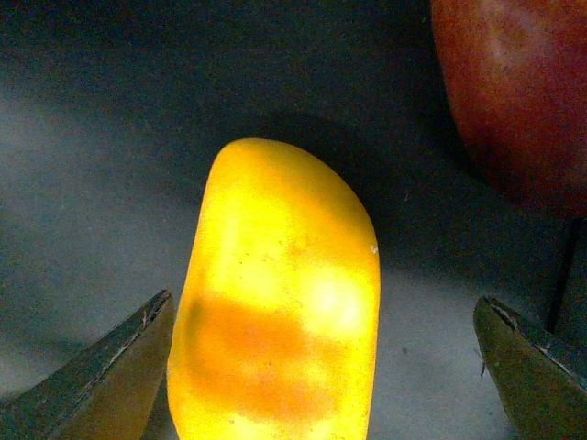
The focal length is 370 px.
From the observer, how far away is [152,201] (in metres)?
0.149

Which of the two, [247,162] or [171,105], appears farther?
[171,105]

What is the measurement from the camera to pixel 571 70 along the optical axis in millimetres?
89

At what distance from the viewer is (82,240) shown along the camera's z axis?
0.489 ft

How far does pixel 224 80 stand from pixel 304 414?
127 mm

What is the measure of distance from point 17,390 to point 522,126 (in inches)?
8.05

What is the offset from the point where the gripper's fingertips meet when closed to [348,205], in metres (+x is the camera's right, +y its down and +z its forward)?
(0.009, -0.028, 0.008)

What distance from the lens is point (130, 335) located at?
0.078 meters

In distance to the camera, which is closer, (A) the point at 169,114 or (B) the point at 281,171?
(B) the point at 281,171

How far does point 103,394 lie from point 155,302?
26 mm

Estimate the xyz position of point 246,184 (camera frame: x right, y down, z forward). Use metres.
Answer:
(-0.013, -0.011, 0.103)

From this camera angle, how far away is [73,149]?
150 millimetres

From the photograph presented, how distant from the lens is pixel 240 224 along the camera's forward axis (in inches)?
3.90

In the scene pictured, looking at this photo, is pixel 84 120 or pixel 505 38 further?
pixel 84 120

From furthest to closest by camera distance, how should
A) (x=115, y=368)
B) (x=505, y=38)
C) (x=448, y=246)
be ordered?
(x=448, y=246), (x=505, y=38), (x=115, y=368)

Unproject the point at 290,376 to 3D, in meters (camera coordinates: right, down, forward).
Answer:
(-0.001, 0.039, 0.094)

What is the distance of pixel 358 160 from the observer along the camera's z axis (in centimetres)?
14.8

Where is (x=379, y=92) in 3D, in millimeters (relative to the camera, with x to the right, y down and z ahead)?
(35, -55, 150)

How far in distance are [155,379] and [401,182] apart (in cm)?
11.2

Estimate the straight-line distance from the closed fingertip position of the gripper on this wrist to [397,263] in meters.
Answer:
0.057

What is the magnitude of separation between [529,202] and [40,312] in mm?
191

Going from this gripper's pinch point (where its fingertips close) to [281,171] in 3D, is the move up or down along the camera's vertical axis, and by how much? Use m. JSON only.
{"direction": "up", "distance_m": 0.038}

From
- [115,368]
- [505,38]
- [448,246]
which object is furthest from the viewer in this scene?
[448,246]

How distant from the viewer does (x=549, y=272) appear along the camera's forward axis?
5.72 inches

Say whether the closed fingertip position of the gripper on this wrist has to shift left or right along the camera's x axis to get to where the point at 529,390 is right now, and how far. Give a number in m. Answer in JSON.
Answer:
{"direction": "right", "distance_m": 0.044}

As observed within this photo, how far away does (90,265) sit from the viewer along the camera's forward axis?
0.486 ft

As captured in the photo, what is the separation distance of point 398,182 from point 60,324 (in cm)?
14.9
